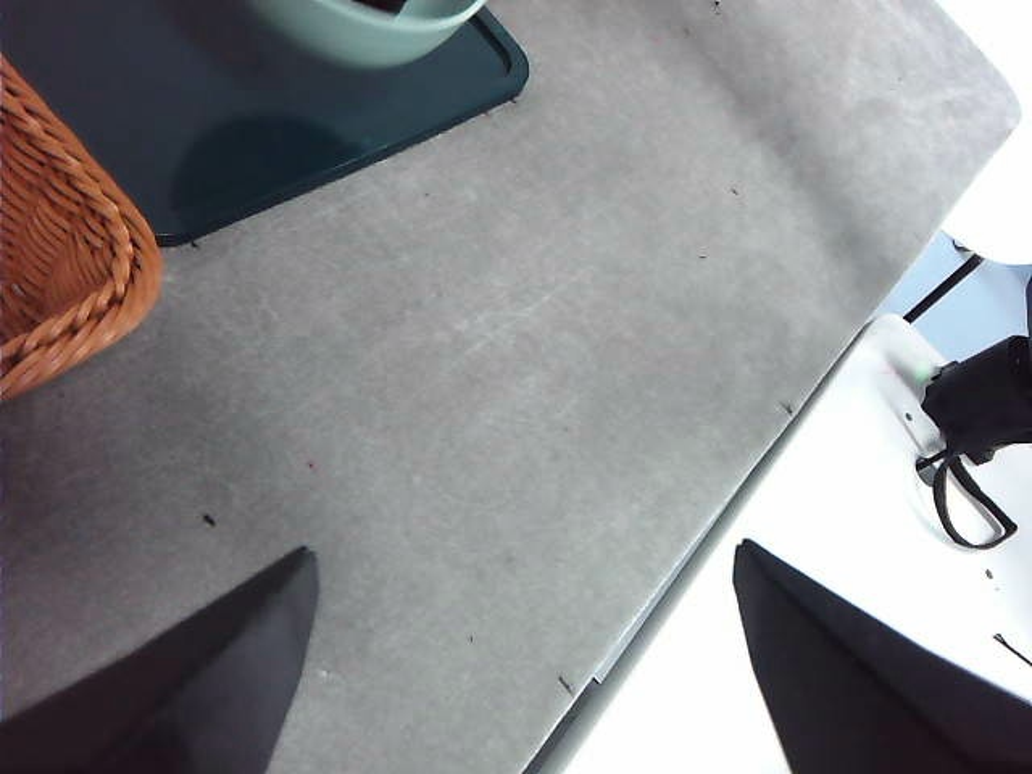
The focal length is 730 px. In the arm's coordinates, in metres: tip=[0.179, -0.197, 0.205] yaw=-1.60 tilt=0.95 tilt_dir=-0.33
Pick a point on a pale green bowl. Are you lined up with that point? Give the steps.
Pale green bowl: pixel (349, 33)
Spot straight below the gripper: (344, 706)
Offset right in the image: about -0.043 m
Offset up in the image: about 0.216 m
Image right, in the arm's axes = (cos(yaw), sin(yaw)) = (cos(-1.60), sin(-1.60)) = (-0.029, -1.000)
Image up, in the arm's axes = (-sin(yaw), cos(yaw)) = (1.000, -0.029)
Move = offset right * image right + offset up * image up = -0.043 * (-0.029, -1.000) + 0.216 * (1.000, -0.029) = (0.217, 0.037) m
Target = tip + move = (0.179, -0.197) + (0.217, 0.037) = (0.396, -0.160) m
Distance to move = sqrt(0.217^2 + 0.037^2) = 0.220 m
Lined up (within 0.02 m)? 0.220 >= 0.02, so no
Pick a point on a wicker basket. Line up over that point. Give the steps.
Wicker basket: pixel (81, 258)
Spot straight below the gripper: (344, 706)
Offset right in the image: about -0.114 m
Offset up in the image: about 0.129 m
Image right, in the arm's axes = (cos(yaw), sin(yaw)) = (cos(-1.60), sin(-1.60)) = (-0.029, -1.000)
Image up, in the arm's axes = (-sin(yaw), cos(yaw)) = (1.000, -0.029)
Move = offset right * image right + offset up * image up = -0.114 * (-0.029, -1.000) + 0.129 * (1.000, -0.029) = (0.132, 0.110) m
Target = tip + move = (0.179, -0.197) + (0.132, 0.110) = (0.311, -0.087) m
Distance to move = sqrt(0.132^2 + 0.110^2) = 0.172 m
Lined up already (within 0.02 m)? 0.172 >= 0.02, so no
